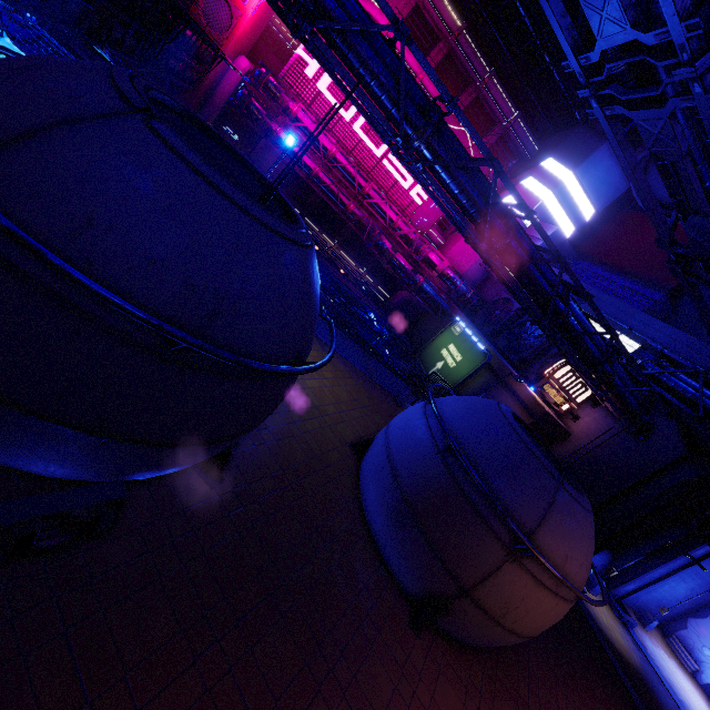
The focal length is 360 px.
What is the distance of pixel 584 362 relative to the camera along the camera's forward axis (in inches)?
757

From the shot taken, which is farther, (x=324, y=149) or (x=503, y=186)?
(x=503, y=186)

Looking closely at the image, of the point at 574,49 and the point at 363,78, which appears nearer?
the point at 363,78

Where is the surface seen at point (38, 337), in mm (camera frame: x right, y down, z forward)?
(-3659, -199, 4102)

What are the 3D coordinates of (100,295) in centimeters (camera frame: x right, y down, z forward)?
(-271, -63, 378)

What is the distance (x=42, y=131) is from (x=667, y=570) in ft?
119

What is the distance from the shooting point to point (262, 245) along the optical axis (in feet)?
18.1

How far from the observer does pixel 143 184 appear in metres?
4.41

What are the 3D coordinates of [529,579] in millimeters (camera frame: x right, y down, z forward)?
(4310, 5542, 8758)

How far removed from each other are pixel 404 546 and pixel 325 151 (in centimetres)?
3766

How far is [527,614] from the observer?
8938mm

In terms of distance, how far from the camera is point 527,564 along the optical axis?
876 cm

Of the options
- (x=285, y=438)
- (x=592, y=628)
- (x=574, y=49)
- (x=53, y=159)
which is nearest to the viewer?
(x=53, y=159)

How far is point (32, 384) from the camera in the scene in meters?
4.27

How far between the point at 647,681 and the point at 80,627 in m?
27.9

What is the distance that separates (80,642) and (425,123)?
48.1 ft

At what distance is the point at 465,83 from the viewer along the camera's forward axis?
37.4 metres

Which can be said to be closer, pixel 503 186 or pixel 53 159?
pixel 53 159

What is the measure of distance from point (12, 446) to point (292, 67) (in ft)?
138

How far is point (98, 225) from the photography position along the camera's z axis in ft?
13.6

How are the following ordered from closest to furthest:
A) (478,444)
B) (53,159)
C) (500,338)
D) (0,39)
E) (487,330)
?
(53,159) → (478,444) → (0,39) → (500,338) → (487,330)

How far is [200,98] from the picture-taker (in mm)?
42812

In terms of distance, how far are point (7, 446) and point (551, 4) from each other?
10.9m
